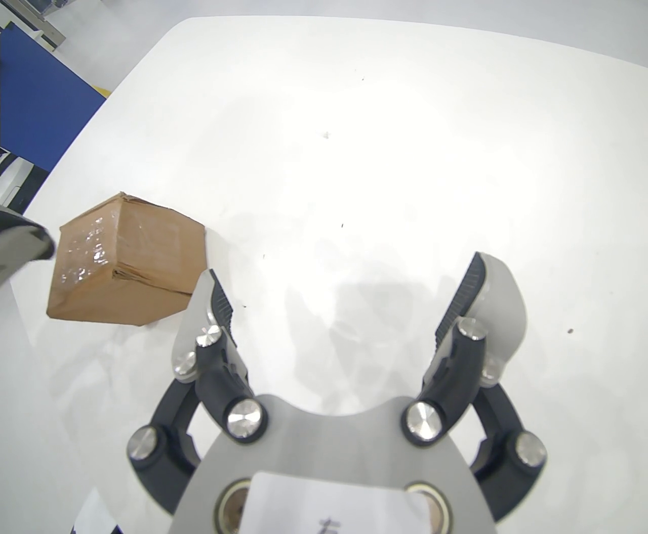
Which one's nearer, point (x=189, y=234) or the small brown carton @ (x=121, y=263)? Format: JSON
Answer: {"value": "small brown carton @ (x=121, y=263)"}
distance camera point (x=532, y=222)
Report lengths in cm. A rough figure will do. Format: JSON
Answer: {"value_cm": 18}
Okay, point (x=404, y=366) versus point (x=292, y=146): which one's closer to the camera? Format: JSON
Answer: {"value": "point (x=404, y=366)"}
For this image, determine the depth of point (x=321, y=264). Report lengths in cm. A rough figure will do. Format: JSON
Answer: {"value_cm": 21}
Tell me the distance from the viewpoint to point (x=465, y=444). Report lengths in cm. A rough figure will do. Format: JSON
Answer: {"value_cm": 14}
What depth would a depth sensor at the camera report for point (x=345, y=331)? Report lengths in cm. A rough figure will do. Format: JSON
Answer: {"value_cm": 18}
